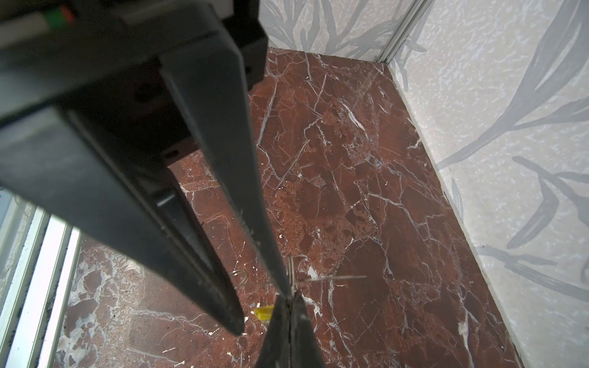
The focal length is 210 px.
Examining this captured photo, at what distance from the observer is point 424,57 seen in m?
0.581

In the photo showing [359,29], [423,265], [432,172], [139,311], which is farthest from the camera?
[359,29]

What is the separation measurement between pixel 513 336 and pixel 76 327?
28.68 inches

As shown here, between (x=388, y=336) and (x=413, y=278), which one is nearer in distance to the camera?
(x=388, y=336)

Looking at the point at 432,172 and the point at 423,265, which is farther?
the point at 432,172

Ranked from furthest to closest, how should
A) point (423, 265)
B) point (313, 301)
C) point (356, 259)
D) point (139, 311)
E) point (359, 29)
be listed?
point (359, 29) > point (423, 265) > point (356, 259) > point (313, 301) > point (139, 311)

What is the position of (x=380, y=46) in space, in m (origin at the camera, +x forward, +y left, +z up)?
(0.678, -0.308, 0.426)

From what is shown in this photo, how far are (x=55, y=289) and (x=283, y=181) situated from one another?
35.1 cm

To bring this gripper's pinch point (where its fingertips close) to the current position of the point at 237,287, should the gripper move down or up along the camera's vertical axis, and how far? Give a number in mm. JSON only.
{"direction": "down", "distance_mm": 95}

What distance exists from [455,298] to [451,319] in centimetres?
4.0

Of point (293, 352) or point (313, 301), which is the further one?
point (313, 301)

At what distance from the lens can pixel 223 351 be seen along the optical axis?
0.282m

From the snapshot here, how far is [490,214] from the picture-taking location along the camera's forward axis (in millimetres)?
450

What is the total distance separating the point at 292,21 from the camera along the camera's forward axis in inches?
22.90

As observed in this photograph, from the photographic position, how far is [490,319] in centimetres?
39.4

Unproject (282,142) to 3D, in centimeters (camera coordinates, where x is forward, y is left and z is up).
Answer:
(44.5, 1.0, 8.7)

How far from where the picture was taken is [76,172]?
0.048m

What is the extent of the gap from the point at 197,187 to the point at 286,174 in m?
0.166

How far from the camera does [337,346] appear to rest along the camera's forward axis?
1.039 feet

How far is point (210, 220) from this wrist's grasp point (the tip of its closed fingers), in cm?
28.2

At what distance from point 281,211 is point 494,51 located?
1.790ft

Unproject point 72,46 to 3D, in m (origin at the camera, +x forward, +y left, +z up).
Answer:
(0.047, 0.049, 0.030)

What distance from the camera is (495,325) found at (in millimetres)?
391

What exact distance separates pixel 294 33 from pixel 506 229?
683 millimetres

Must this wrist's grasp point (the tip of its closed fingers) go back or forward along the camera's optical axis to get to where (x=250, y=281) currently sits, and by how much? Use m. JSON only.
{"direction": "forward", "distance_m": 0.230}

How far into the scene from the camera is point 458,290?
403mm

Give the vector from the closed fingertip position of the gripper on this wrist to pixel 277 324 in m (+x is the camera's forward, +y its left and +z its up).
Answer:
(-0.021, 0.002, 0.005)
